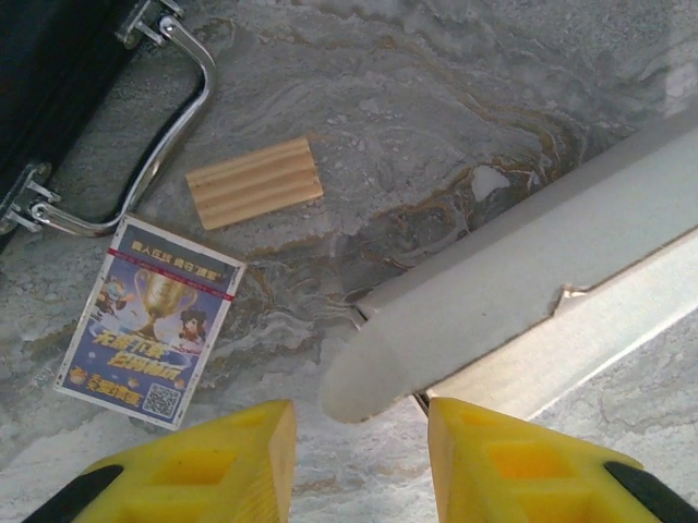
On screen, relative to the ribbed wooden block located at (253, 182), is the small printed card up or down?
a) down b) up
a
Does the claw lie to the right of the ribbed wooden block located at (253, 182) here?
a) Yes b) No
a
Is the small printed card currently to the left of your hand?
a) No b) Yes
b
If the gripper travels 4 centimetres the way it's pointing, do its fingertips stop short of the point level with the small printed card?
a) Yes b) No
a
